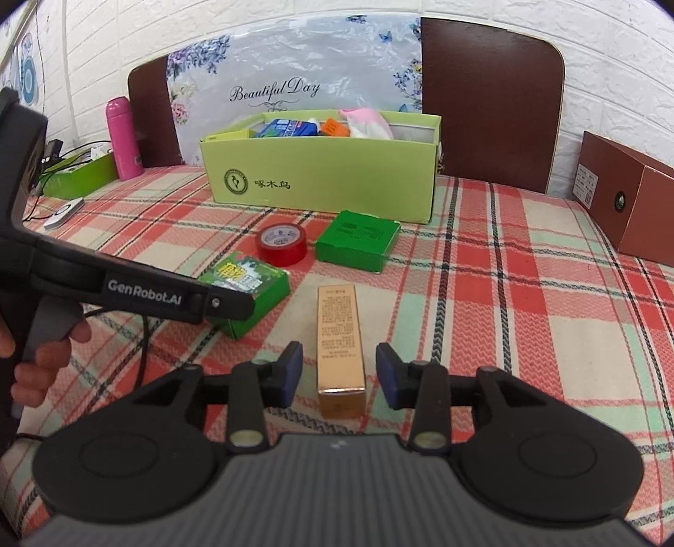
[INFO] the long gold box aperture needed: 2.1 cm
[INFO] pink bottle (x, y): [123, 137]
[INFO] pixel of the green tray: [80, 177]
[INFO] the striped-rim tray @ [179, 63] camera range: striped-rim tray not visible
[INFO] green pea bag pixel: not in view
